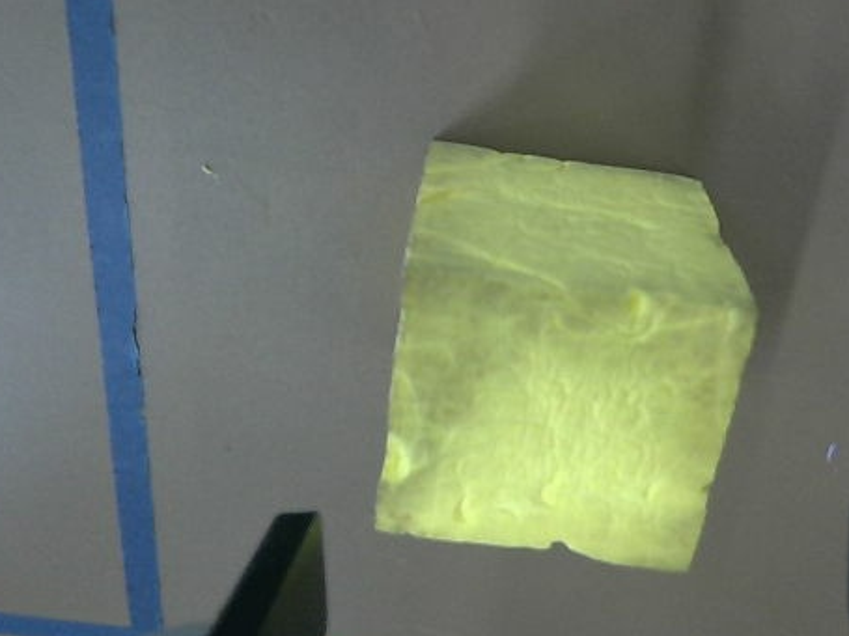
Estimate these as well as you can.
* **the yellow block at (562, 385) measured width (cm):** 5.9
* **the brown table at (288, 127) vs the yellow block at (562, 385) nearer camera:** yellow block
* **Euclidean the yellow block at (562, 385)–the brown table at (288, 127) (cm):** 8.8
